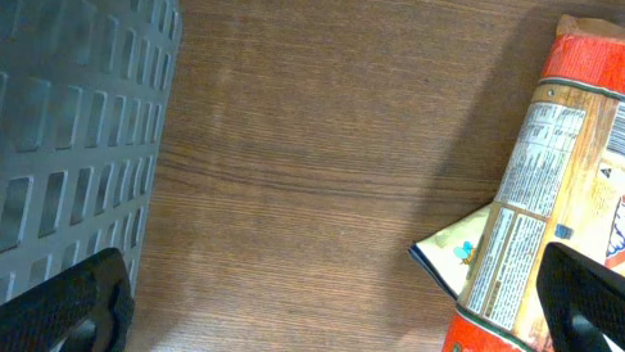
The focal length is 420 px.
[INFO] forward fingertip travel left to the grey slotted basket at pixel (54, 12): 10.8 centimetres
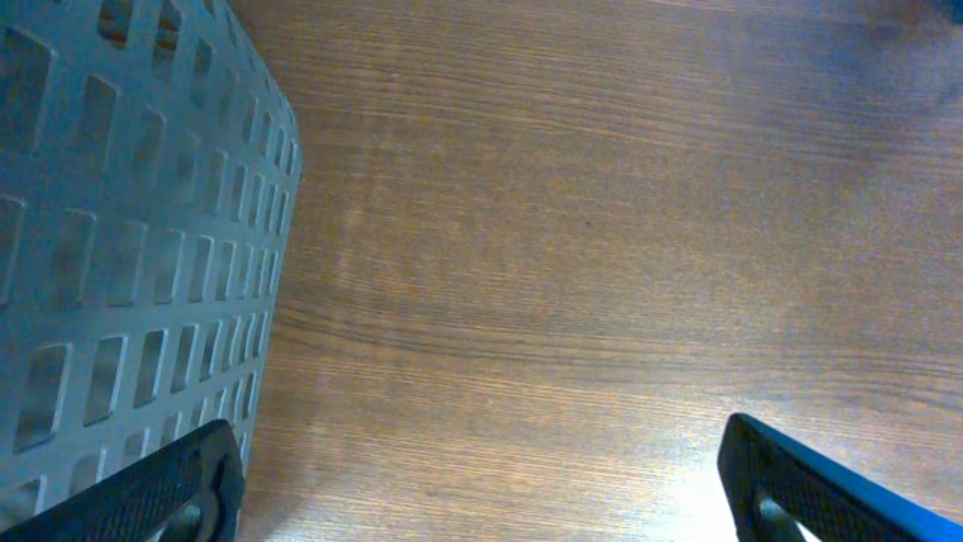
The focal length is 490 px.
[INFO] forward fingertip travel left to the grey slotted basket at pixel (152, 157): 10.8 centimetres
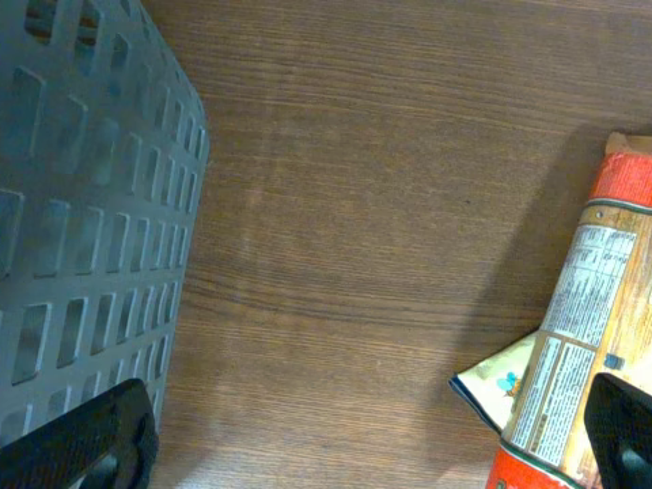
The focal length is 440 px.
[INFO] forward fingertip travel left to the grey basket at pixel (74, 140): 9.6 centimetres
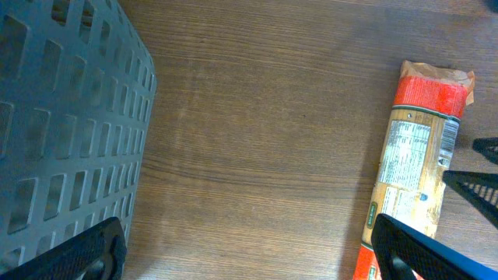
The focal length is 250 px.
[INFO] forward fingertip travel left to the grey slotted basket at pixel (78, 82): 10.7 centimetres
